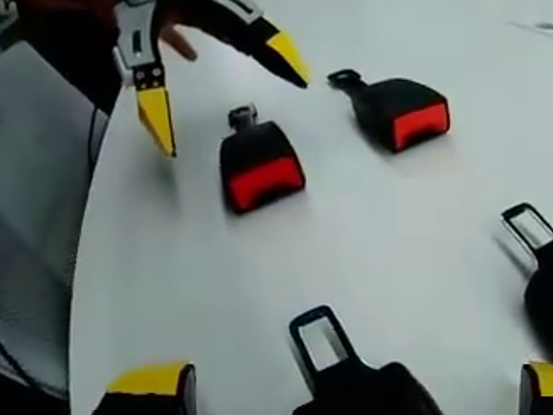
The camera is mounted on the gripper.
more remote of the spot at pixel column 413, row 302 and the spot at pixel column 219, row 205	The spot at pixel column 219, row 205.
Euclidean distance the spot at pixel column 413, row 302 to the spot at pixel column 219, row 205	152 millimetres.
deeper of the spot at pixel column 290, row 304 and the spot at pixel column 391, row 199	The spot at pixel column 391, row 199.
the spot at pixel column 327, row 136 or the spot at pixel column 465, row 348 in front	The spot at pixel column 465, row 348.
